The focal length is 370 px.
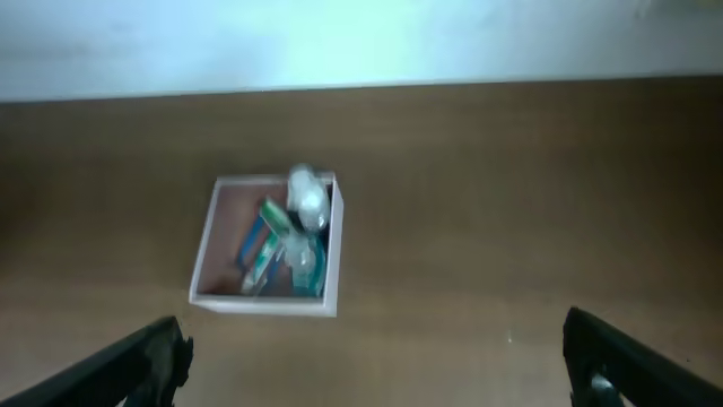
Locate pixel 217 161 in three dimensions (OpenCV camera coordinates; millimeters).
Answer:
(-274, -80, 712)

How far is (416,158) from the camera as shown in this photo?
2.176 ft

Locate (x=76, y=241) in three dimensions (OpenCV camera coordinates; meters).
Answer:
(-0.518, 0.072, 0.667)

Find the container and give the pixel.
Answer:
(262, 300)

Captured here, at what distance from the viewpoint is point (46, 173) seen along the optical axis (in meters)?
0.75

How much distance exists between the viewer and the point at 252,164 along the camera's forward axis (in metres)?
0.70

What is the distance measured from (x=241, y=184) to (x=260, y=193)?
1.66 inches

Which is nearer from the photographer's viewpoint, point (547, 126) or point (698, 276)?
point (698, 276)

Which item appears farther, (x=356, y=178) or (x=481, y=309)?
(x=356, y=178)

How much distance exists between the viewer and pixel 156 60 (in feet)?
2.42

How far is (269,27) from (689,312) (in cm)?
79.2

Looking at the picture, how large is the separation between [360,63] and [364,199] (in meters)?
0.28

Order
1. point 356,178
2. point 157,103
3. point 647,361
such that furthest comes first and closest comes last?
1. point 157,103
2. point 356,178
3. point 647,361

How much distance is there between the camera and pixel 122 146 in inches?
29.76

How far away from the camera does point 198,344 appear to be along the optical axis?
1.843ft

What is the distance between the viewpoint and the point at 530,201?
60.3 cm

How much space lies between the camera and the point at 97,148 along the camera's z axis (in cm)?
76.2

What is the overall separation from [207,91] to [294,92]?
0.20 m
